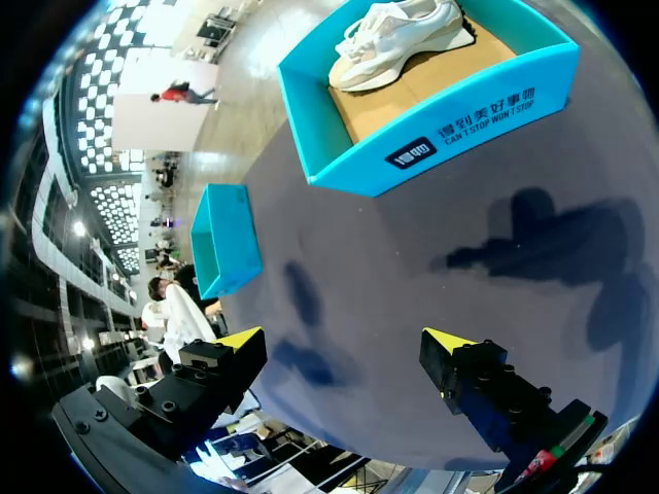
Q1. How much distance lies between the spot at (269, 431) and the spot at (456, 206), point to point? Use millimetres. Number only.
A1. 4781

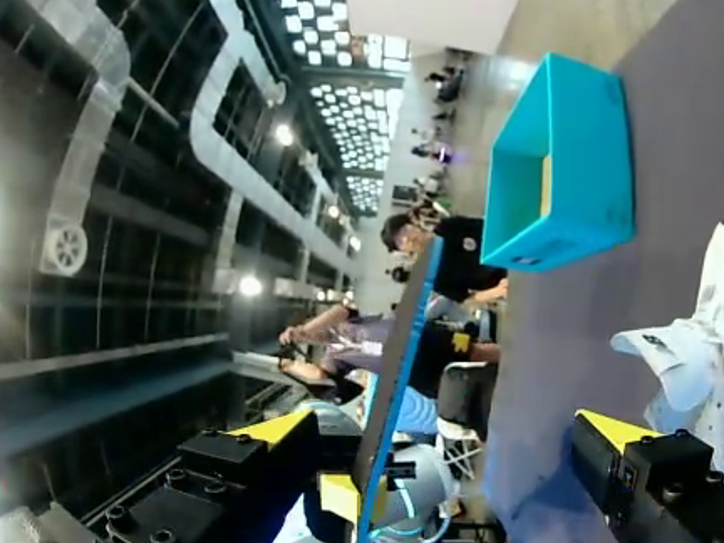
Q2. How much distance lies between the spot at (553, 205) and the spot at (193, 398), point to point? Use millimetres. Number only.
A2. 6778

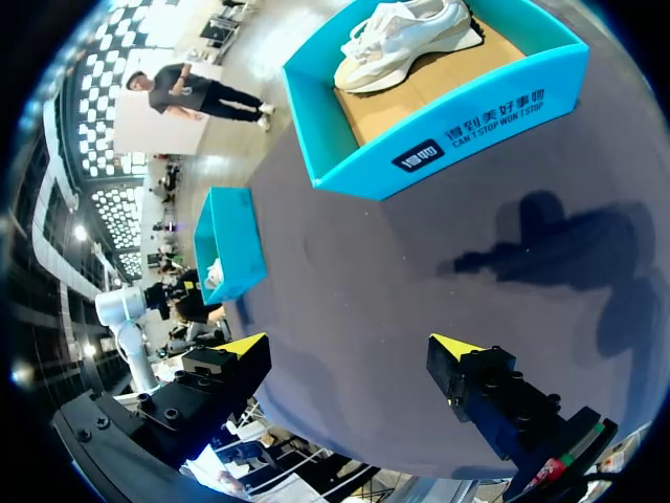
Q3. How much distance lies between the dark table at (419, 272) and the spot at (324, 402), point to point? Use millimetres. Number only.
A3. 464

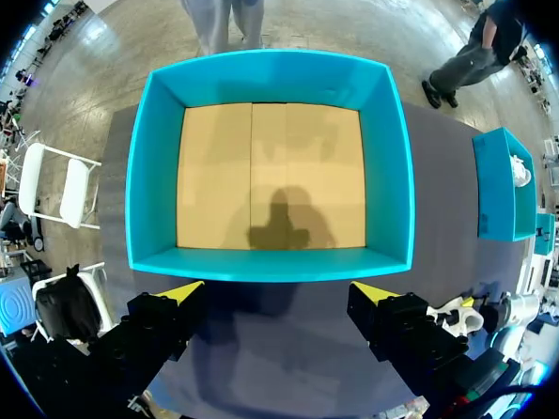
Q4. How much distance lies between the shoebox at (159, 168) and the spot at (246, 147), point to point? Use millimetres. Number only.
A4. 158

